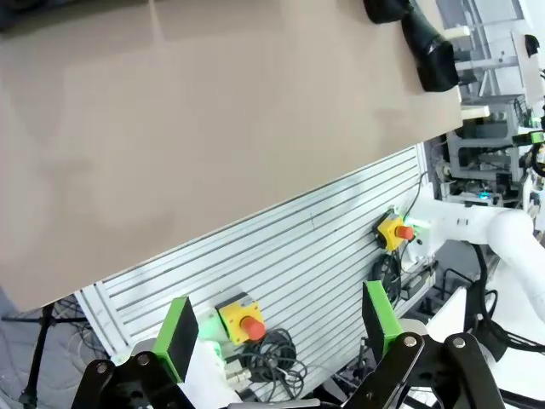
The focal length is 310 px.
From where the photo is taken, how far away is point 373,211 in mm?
846

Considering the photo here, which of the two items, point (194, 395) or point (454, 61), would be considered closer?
point (194, 395)

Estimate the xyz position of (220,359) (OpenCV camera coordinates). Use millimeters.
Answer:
(-108, 300, 567)

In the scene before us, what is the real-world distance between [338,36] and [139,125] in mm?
414

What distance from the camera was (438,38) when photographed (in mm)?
605

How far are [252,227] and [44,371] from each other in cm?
130.3

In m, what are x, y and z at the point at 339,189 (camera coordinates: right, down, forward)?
(0.164, -0.050, 0.763)

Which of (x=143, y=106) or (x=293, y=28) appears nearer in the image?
(x=143, y=106)

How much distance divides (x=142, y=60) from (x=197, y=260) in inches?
14.90

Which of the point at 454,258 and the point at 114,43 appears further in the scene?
the point at 454,258

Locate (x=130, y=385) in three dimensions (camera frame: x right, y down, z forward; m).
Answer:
(-0.057, 0.070, 0.100)

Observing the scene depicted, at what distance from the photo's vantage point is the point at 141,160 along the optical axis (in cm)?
37.9

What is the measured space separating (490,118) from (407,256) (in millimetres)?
2231

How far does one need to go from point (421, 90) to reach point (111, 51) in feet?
2.343

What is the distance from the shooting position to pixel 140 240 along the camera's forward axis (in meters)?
0.390

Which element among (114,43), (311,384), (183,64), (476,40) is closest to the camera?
(114,43)

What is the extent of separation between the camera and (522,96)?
1.967 metres

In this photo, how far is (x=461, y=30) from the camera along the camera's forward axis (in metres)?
0.996

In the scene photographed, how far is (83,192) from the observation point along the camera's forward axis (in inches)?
13.40

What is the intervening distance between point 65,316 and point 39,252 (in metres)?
0.946

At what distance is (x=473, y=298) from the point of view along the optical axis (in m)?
2.231

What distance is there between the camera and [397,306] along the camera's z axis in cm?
94.6

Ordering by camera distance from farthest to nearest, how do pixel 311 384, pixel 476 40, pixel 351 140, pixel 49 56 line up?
pixel 476 40
pixel 311 384
pixel 351 140
pixel 49 56
